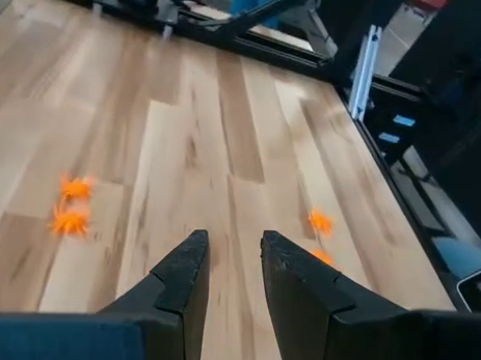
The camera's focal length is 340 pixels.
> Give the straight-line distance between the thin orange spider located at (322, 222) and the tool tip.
25.9 centimetres
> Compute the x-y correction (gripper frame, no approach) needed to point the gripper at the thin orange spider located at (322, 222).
10.7 centimetres right and 9.4 centimetres down
